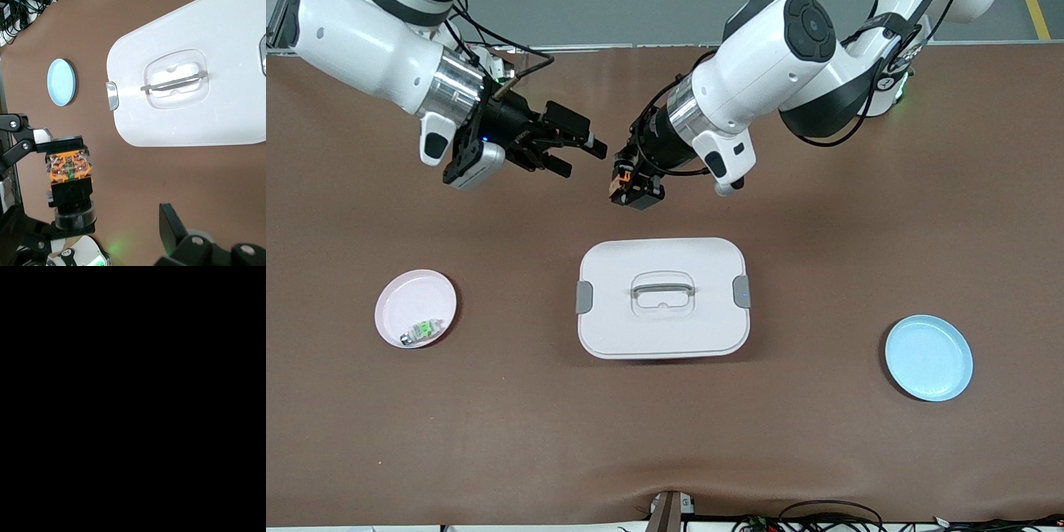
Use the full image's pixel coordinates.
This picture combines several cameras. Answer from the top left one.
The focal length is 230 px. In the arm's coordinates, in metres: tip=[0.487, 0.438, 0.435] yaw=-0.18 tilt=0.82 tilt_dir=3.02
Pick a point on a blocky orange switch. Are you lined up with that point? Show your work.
Blocky orange switch: at (69, 166)
Spot straight below the gripper: (231, 141)
Offset right in the image ≈ -0.028 m
Offset up in the image ≈ 0.023 m, ignoring height (the point only appears below the landing spot because of the viewpoint)
Image right, in the arm's axes = (cos(yaw), sin(yaw)) = (cos(-0.18), sin(-0.18)) = (0.984, -0.179)
Image up, in the arm's axes = (-sin(yaw), cos(yaw)) = (0.179, 0.984)
Move = offset right × image right + offset up × image up = -0.028 × (0.984, -0.179) + 0.023 × (0.179, 0.984) = (-0.023, 0.028) m
New position = tip + move = (0.487, 0.438) + (-0.023, 0.028) = (0.464, 0.466) m
Distance to move = √((-0.023)² + 0.028²) = 0.036 m
Lined up (within 0.02 m)? 0.036 ≥ 0.02, so no
